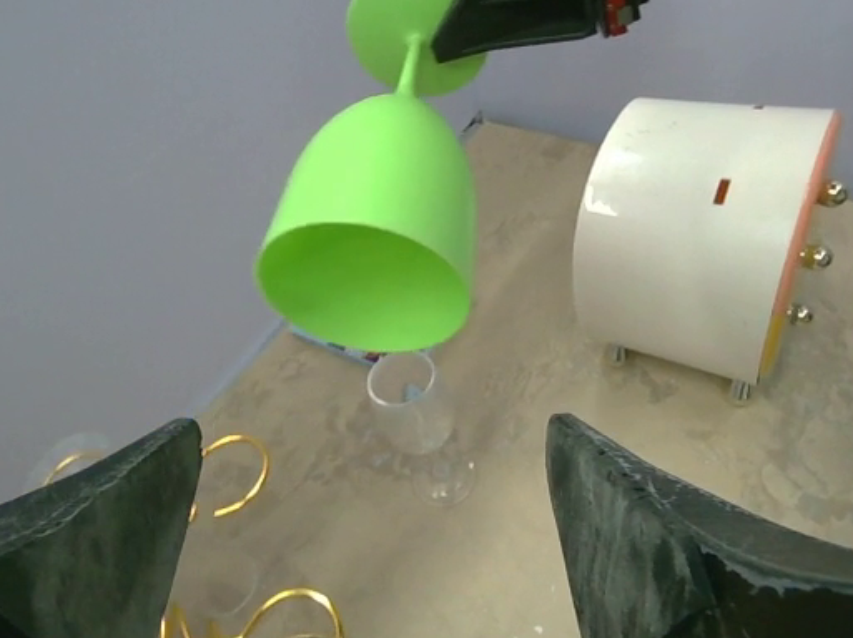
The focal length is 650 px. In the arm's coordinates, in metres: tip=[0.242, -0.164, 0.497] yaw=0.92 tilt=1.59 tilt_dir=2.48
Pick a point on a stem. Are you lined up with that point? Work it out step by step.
Stem: at (408, 82)
Going straight down, the gripper lands: below the picture
Error right in the picture ≈ 0.006 m
Error up in the picture ≈ 0.205 m
Picture right, in the arm's axes = (cos(yaw), sin(yaw)) = (cos(0.92), sin(0.92)) = (0.606, 0.796)
Picture up, in the arm's axes = (-sin(yaw), cos(yaw)) = (-0.796, 0.606)
Move = error right × picture right + error up × picture up = 0.006 × (0.606, 0.796) + 0.205 × (-0.796, 0.606) = (-0.160, 0.129) m
Goal = tip + move = (0.242, -0.164) + (-0.160, 0.129) = (0.082, -0.035) m
Distance to move = √((-0.160)² + 0.129²) = 0.206 m
Lined up (within 0.02 m)? 0.206 ≥ 0.02, so no
